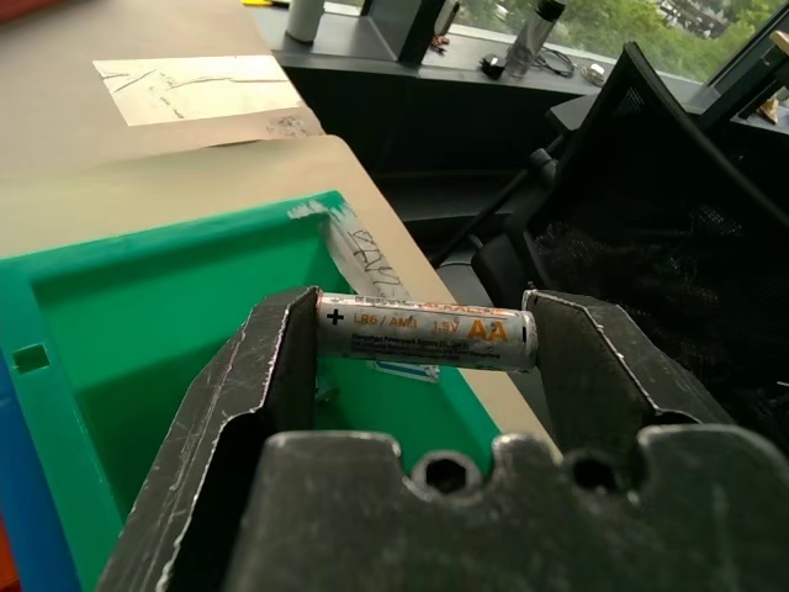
Measured from the camera, the AA battery is 10 cm away.
The span of the AA battery along its longest direction is 4 cm.
